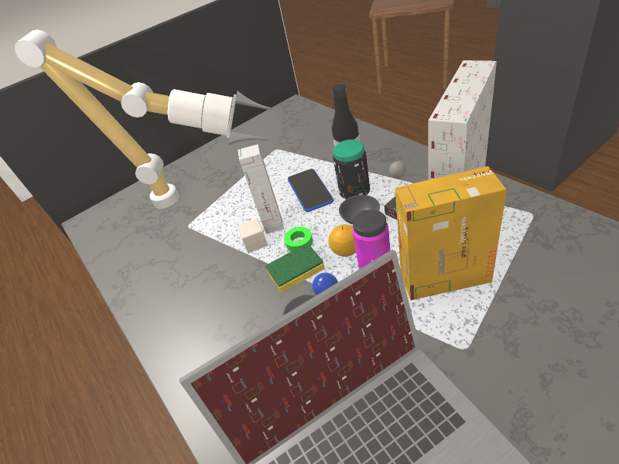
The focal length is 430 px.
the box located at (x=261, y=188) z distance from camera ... 87.5 cm
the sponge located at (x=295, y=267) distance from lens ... 83.3 cm
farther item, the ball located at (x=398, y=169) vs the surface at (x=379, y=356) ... The ball located at (x=398, y=169)
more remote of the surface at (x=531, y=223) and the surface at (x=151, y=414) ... The surface at (x=151, y=414)
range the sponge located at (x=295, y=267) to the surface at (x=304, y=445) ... 32.8 cm
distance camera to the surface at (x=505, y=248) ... 80.1 cm
